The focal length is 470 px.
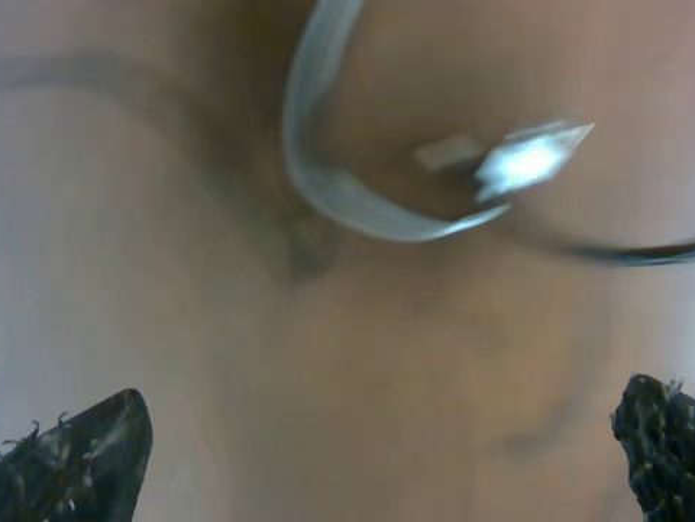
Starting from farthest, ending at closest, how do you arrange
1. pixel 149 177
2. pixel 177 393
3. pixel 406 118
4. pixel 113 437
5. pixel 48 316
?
pixel 48 316 > pixel 177 393 > pixel 149 177 > pixel 406 118 > pixel 113 437

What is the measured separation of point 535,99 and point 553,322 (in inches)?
3.44

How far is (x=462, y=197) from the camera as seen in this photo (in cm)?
19.1

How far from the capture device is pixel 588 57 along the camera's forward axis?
158 millimetres

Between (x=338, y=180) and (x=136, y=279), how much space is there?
0.161 m

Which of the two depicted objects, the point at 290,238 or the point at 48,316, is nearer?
the point at 290,238

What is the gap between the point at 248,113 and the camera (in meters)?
0.231

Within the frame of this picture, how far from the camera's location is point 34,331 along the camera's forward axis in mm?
377

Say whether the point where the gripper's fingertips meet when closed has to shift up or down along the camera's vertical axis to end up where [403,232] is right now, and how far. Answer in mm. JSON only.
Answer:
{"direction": "up", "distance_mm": 47}

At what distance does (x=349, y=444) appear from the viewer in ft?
0.829

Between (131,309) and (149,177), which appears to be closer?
(149,177)

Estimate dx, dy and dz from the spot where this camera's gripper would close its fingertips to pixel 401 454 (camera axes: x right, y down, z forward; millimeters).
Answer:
(23, 64, 143)

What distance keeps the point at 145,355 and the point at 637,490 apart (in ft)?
0.989

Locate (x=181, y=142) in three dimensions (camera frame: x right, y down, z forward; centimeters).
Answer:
(-8.9, -6.3, 25.6)

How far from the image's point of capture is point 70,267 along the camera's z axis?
0.333m

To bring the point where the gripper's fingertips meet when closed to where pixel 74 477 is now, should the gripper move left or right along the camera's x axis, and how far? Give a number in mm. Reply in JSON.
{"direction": "left", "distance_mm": 48}

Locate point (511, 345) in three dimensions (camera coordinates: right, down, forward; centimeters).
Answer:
(7.0, 3.6, 19.7)

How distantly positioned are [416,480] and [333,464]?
1.93 inches

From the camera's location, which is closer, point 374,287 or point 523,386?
point 523,386

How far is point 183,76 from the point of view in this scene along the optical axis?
0.245 metres

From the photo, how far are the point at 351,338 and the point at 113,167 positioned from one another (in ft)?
0.583

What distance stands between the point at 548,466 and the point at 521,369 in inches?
1.83

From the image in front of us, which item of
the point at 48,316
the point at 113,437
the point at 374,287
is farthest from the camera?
the point at 48,316

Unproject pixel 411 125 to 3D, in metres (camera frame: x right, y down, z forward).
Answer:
(0.027, -0.056, 0.193)

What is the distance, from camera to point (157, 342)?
1.012 feet

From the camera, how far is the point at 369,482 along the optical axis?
9.94 inches

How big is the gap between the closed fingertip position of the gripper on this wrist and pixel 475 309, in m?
0.118
